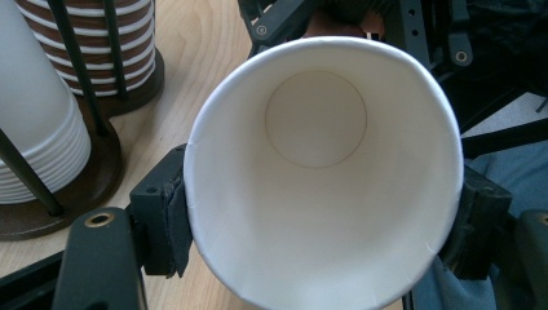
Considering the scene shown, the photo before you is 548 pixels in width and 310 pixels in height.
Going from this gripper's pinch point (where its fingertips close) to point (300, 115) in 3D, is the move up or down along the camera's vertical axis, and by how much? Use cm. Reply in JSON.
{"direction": "up", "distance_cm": 1.8}

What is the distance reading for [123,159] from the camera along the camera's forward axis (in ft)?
0.715

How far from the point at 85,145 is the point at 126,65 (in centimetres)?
6.8

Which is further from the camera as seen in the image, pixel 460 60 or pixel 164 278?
pixel 164 278

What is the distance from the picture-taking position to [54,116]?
0.498ft

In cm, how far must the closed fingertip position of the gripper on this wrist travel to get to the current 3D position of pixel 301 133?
1.3

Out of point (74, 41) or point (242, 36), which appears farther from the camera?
point (242, 36)

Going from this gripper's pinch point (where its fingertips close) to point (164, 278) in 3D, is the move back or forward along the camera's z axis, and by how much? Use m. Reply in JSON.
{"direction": "forward", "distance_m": 0.072}

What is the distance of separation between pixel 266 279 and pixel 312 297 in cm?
1.3

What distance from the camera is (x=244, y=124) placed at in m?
0.093

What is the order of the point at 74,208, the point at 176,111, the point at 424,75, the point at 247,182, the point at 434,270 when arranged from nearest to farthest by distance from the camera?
the point at 424,75, the point at 247,182, the point at 74,208, the point at 434,270, the point at 176,111

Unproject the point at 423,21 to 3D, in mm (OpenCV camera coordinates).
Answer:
(71, -63, 132)

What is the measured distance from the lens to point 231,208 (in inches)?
3.41

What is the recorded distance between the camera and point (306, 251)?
0.089m

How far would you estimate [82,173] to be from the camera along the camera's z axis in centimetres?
19.1

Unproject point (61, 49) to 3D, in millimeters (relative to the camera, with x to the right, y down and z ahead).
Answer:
(-143, -71, 187)

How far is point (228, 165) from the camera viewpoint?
3.44 inches

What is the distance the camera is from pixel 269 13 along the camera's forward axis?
0.432 feet

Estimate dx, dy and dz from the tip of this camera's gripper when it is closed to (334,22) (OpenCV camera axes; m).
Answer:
(0.024, -0.077, 0.047)

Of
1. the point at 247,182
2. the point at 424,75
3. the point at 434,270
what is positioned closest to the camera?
the point at 424,75

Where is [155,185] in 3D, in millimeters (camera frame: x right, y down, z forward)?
(-29, 7, 68)

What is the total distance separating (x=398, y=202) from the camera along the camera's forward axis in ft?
0.271

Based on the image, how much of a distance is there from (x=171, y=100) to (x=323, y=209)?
0.690 feet

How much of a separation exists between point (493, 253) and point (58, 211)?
0.699 ft

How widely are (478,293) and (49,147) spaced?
276mm

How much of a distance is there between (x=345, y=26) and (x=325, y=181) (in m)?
0.097
